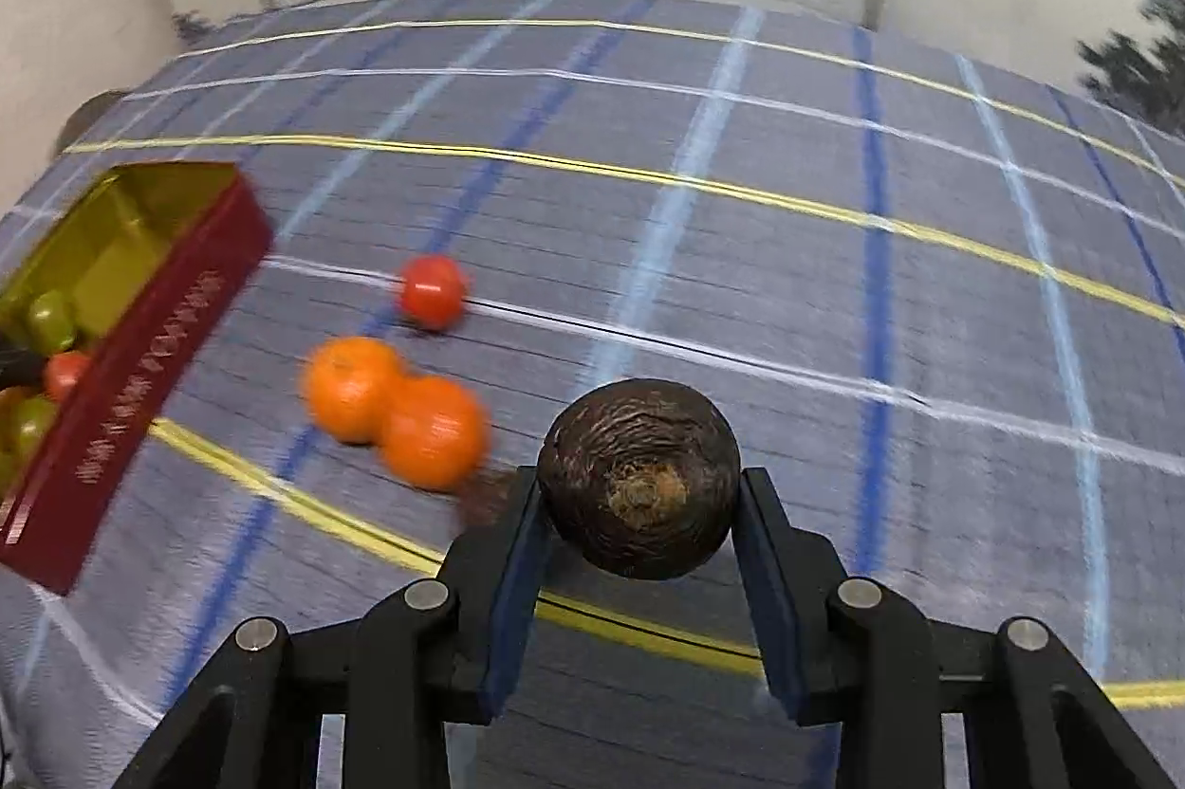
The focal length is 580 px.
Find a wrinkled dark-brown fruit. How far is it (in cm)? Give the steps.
Position in the image: (640, 463)
Edge pixels: (538, 464), (736, 491)
Apparent size = sqrt((736 - 538)^2 + (491 - 464)^2) = 200 px
Real size ≈ 3.9 cm
Depth = focal length * real size / apparent size = 580 * 3.9 / 200 = 11.3 cm
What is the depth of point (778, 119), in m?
0.346
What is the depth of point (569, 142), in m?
0.326
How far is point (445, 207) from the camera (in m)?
0.288
